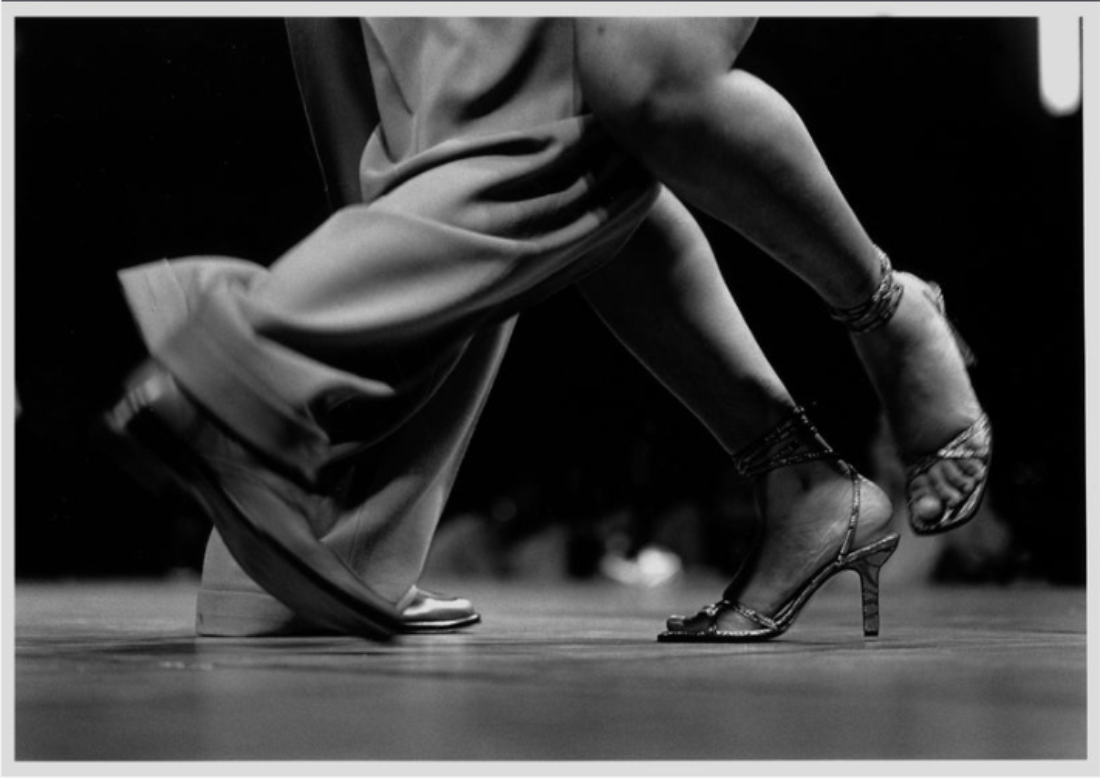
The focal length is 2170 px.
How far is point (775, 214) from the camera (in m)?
1.674
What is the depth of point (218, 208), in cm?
175.4
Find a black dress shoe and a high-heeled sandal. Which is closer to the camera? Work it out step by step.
Black dress shoe: pixel (240, 506), depth ≈ 153.2 cm
High-heeled sandal: pixel (956, 444), depth ≈ 176.0 cm
Comparison: 153.2 < 176.0
Answer: black dress shoe
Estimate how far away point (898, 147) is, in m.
1.843
